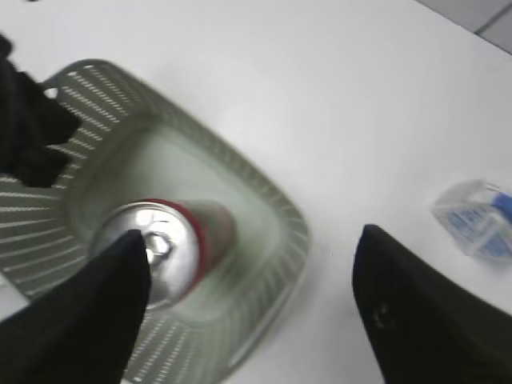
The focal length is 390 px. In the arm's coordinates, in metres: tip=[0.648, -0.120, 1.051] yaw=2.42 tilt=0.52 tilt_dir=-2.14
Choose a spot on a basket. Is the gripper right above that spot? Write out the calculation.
Basket: pixel (264, 232)
Spot straight below the gripper: (272, 226)
Gap right in the image ≈ -0.009 m
Gap up in the image ≈ -0.005 m
Image right, in the arm's axes = (cos(yaw), sin(yaw)) = (cos(2.42), sin(2.42)) = (-0.751, 0.661)
Image up, in the arm's axes = (-sin(yaw), cos(yaw)) = (-0.661, -0.751)
Move = gap right × image right + gap up × image up = -0.009 × (-0.751, 0.661) + (-0.005) × (-0.661, -0.751) = (0.010, -0.002) m
Goal = tip + move = (0.648, -0.120) + (0.010, -0.002) = (0.658, -0.122) m
Distance to move = √(0.010² + (-0.002)²) = 0.010 m
Lined up (within 0.02 m)? 0.010 < 0.02, so yes
